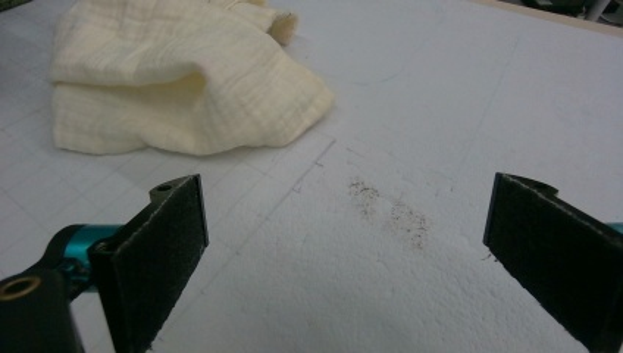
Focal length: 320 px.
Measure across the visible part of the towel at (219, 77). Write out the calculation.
True size ≈ 16.7 cm
Opposite edges: (50, 77), (318, 77)
Size in the image = 318 - 50 = 268 px
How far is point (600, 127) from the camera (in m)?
0.213
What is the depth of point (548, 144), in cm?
20.4
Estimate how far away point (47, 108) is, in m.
0.231
